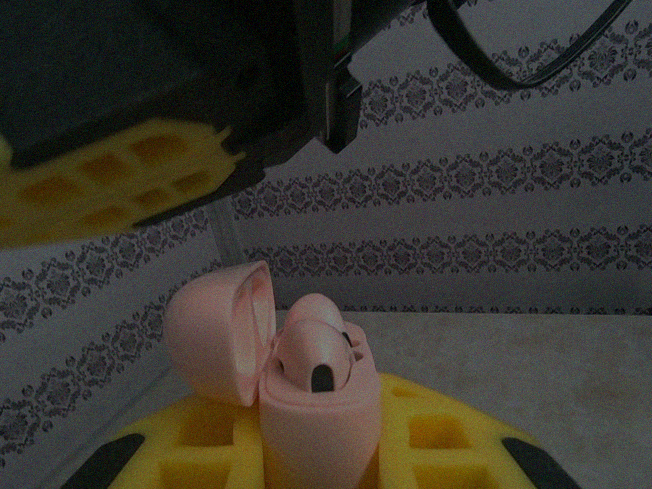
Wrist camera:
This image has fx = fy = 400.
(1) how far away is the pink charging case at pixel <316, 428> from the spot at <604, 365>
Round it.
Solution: 54 cm
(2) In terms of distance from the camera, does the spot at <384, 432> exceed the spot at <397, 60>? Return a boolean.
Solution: false
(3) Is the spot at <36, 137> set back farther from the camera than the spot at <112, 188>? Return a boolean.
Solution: false
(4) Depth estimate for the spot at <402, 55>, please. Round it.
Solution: 59 cm
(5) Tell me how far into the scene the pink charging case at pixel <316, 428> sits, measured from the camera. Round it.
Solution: 6 cm
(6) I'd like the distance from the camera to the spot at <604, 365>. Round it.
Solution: 47 cm
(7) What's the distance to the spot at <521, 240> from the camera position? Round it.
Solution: 63 cm
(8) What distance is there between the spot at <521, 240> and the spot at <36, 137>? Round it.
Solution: 67 cm
